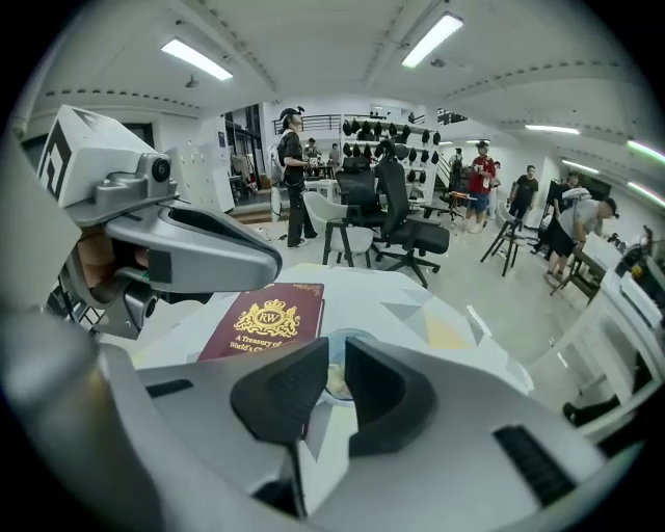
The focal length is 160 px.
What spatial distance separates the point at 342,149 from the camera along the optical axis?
251.4 centimetres

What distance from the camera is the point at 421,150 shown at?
2.53 meters

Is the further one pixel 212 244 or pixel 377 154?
pixel 377 154

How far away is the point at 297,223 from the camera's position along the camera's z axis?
1.94 metres

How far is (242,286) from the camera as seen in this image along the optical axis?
0.08 metres

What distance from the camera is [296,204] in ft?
6.01

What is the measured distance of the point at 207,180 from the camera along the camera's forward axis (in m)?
2.53

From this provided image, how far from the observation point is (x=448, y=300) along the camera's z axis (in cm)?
118.7

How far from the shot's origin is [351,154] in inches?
100.75

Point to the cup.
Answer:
[338, 353]

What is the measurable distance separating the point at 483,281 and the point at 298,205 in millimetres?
2329

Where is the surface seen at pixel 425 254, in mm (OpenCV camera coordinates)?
(800, -71, 1326)

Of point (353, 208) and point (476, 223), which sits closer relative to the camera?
point (353, 208)

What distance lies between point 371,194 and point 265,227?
2045mm

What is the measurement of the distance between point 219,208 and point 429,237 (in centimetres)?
407.1

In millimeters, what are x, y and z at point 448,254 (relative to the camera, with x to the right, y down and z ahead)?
(1453, -102, 1818)

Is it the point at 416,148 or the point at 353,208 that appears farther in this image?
the point at 416,148

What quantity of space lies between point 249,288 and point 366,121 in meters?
3.34
